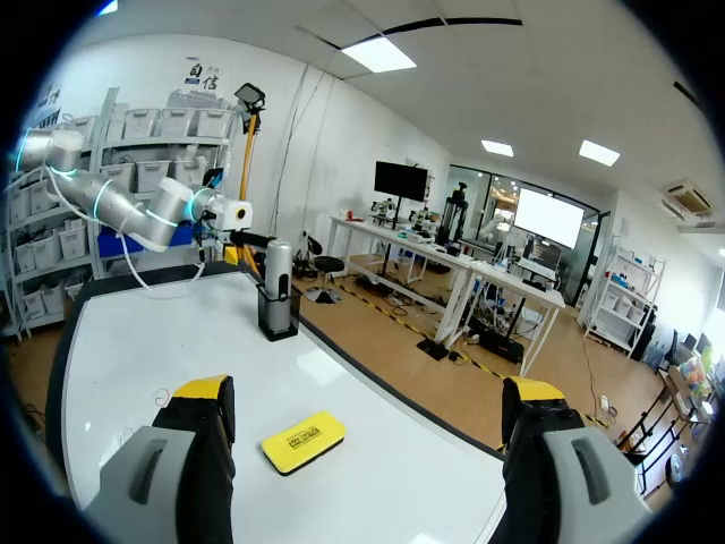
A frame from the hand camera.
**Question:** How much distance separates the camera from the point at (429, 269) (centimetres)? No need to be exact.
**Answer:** 415 centimetres

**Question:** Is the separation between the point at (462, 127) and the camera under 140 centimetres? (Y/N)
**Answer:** N

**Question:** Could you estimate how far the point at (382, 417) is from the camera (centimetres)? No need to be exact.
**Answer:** 33 centimetres

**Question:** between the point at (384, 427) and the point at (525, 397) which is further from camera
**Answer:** the point at (384, 427)

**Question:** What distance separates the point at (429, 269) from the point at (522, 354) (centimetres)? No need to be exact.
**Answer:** 249 centimetres

